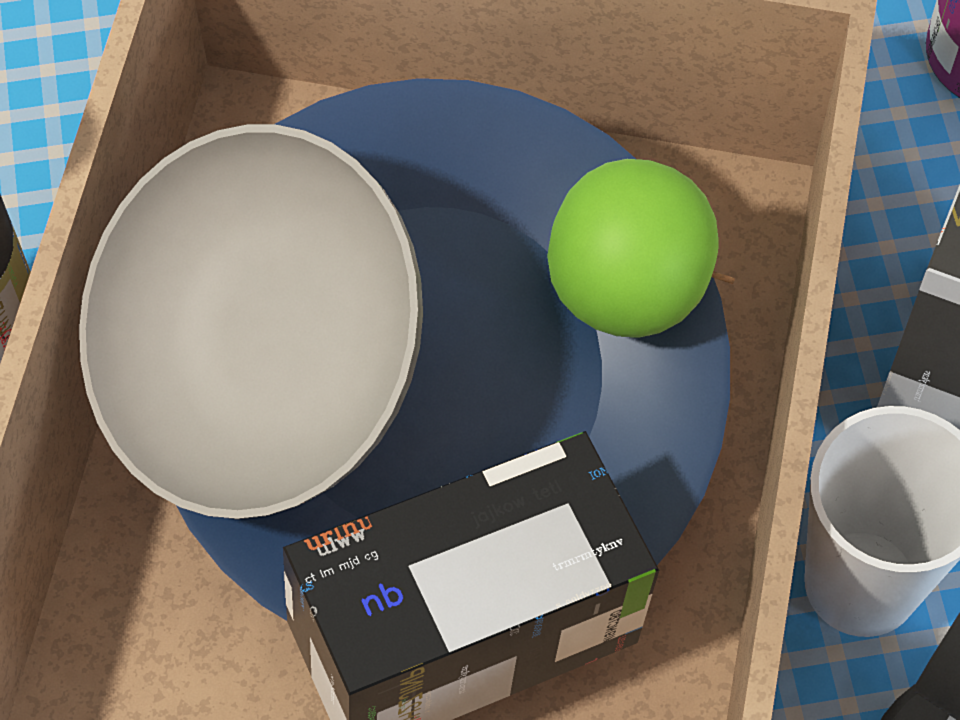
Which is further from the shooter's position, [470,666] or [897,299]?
[897,299]

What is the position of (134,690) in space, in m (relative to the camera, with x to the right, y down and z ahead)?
(-0.139, 0.133, 0.896)

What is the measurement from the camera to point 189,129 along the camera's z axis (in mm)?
1014

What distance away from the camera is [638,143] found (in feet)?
3.313

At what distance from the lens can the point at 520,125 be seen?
90.4 centimetres

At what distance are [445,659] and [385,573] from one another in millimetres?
38

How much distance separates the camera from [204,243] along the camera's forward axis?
87.3 centimetres

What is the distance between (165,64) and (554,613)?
0.314 metres

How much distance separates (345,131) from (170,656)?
0.223 m

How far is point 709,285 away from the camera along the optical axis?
0.898 metres

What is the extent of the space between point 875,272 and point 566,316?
160 mm

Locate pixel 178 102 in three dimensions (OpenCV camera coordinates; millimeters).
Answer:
(-133, -114, 988)

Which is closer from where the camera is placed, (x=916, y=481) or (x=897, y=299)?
(x=916, y=481)

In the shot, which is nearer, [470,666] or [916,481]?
[470,666]

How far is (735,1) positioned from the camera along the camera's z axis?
90.7 cm

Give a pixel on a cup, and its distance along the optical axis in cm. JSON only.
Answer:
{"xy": [884, 515], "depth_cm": 90.8}

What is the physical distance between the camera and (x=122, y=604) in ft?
2.994

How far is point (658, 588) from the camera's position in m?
0.914

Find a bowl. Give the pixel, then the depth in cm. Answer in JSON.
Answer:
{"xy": [250, 321], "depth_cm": 86.6}
